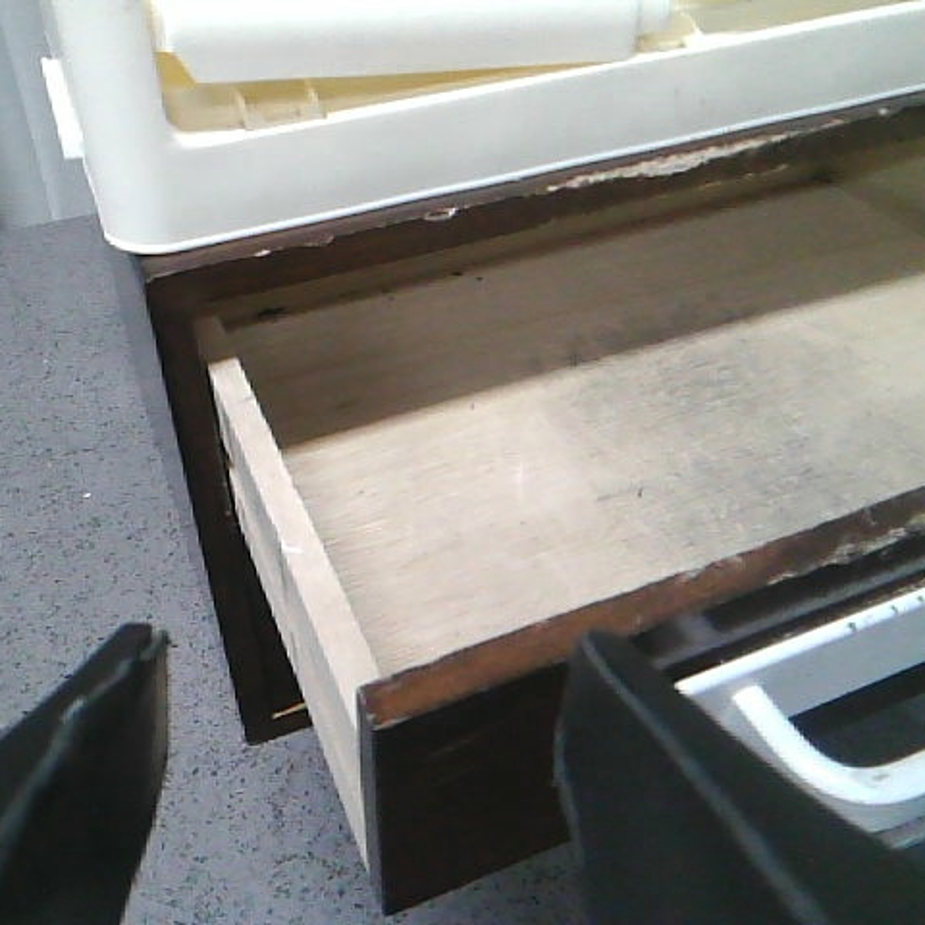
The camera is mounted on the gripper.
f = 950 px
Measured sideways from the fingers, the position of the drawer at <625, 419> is 9.0 centimetres to the right.
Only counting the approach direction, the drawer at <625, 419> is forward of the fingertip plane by 20.2 centimetres.
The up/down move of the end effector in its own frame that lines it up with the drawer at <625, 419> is 3.9 centimetres down.
